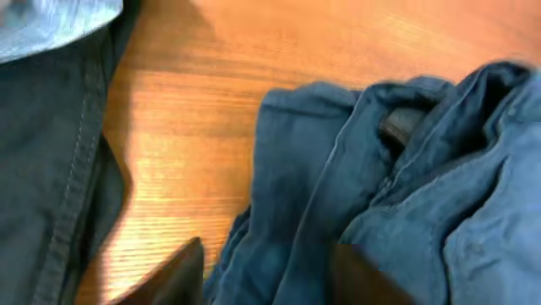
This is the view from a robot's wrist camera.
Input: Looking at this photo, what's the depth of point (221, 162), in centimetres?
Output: 18.7 centimetres or so.
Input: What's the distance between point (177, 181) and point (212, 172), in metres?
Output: roughly 0.023 metres
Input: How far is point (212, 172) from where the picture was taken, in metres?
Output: Maybe 0.184 metres.
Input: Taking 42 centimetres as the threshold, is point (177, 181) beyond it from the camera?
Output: No
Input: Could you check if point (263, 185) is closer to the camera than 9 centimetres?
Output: No
